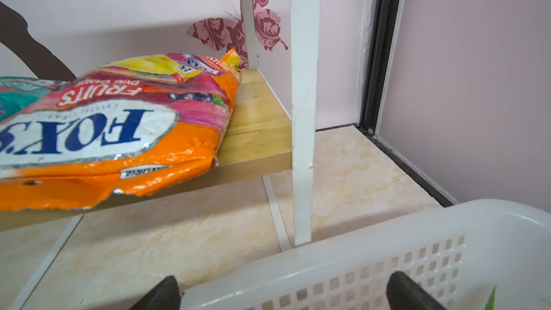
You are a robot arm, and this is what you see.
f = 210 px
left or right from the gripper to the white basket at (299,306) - right
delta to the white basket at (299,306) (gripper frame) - 1.0 cm to the right; 3.5 cm down; 1.2 cm forward
